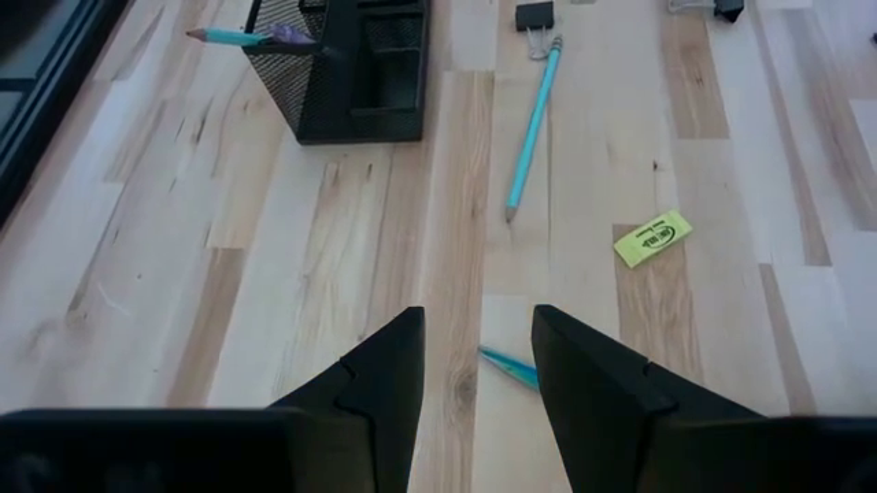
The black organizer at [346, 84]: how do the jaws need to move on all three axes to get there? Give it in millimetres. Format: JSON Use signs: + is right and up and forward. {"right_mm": -81, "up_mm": 60, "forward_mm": 248}
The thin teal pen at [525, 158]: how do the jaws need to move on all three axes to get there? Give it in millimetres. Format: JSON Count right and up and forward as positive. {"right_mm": 53, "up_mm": 7, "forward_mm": 246}
